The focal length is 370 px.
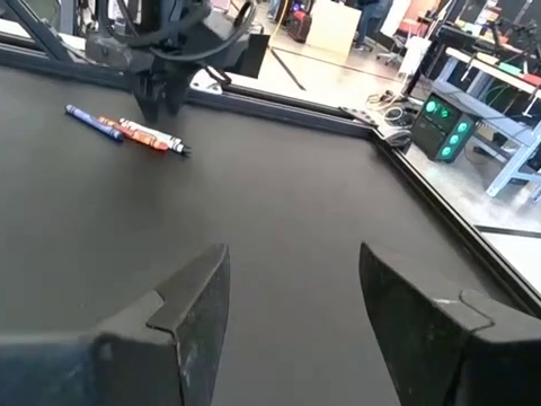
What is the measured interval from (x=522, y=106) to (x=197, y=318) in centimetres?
341.2

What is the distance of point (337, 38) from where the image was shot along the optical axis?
4836 millimetres

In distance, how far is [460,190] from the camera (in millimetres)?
2778

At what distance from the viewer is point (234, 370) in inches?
9.22

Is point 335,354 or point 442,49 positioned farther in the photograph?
point 442,49

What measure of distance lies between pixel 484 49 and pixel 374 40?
1968 mm

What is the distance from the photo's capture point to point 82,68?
49.1 centimetres

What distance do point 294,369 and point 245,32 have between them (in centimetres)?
30.7

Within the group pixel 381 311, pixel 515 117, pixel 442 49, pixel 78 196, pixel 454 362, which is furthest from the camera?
pixel 442 49

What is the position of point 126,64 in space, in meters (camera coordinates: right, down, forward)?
(-0.126, -0.121, 0.315)

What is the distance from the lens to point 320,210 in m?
0.420

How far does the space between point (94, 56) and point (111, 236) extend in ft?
0.533

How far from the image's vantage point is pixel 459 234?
1.522 ft

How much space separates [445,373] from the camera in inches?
2.67

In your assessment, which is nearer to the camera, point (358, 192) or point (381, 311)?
point (381, 311)

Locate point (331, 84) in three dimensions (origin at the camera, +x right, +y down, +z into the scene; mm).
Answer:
(614, -1199, 3725)

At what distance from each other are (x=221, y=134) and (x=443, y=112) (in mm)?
3115

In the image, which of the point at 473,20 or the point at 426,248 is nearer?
the point at 426,248

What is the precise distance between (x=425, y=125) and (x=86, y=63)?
10.632 ft

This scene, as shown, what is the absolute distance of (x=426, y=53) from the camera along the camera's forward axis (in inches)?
143.37

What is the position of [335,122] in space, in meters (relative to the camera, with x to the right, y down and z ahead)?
(0.109, -0.137, 0.627)

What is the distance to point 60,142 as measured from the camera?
1.209 feet

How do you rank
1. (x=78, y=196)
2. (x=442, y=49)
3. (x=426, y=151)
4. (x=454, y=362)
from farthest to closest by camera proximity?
(x=442, y=49), (x=426, y=151), (x=78, y=196), (x=454, y=362)
